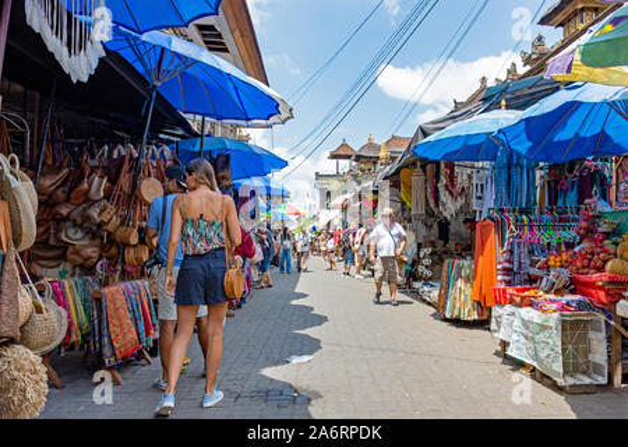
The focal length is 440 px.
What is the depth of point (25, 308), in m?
2.236
